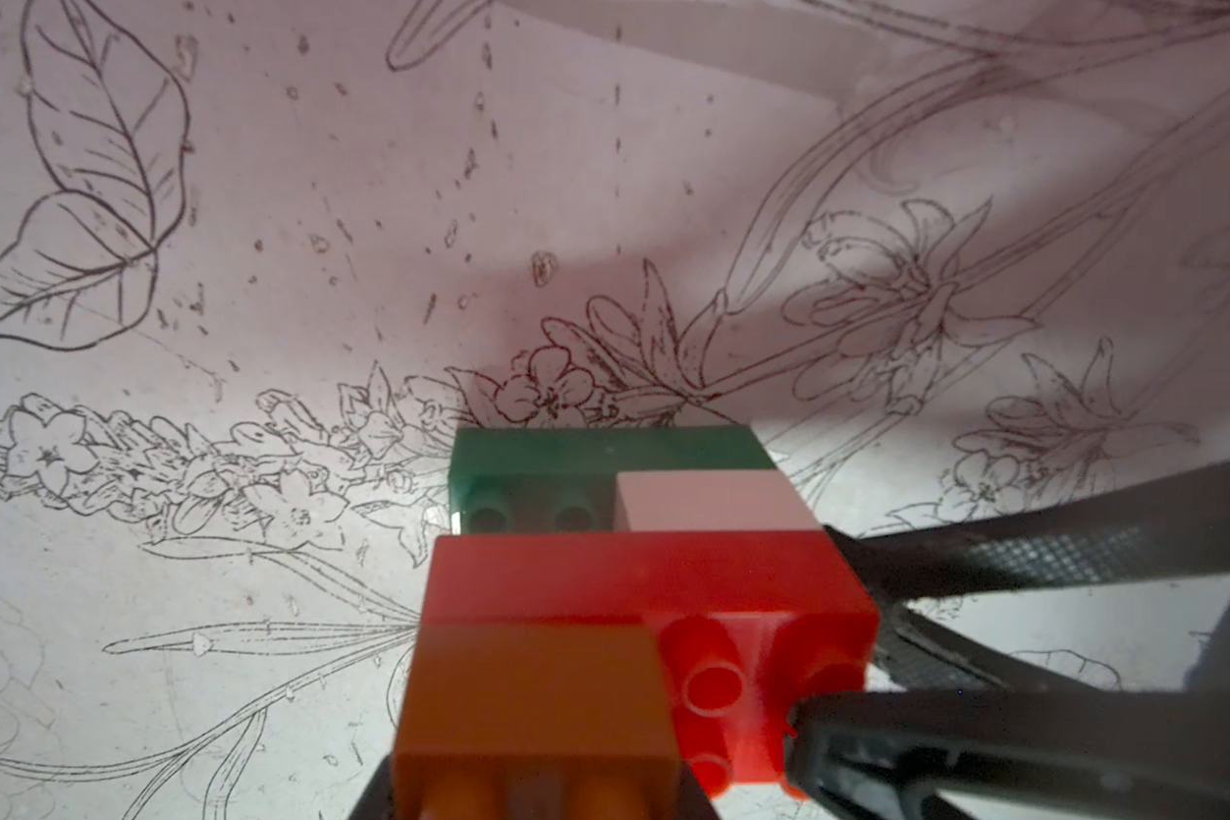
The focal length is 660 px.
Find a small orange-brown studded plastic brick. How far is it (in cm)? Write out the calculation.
Pixel: (534, 748)
Edges: (394, 797), (674, 799)
Size in the image = √((674 − 394)² + (799 − 797)²) = 280 px
Physical size ≈ 3.1 cm
Depth = focal length × physical size / size in the image = 660 × 3.1 / 280 = 7.3 cm
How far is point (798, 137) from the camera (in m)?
0.117
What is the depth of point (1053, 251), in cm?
12.5
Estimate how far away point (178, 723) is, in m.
0.170
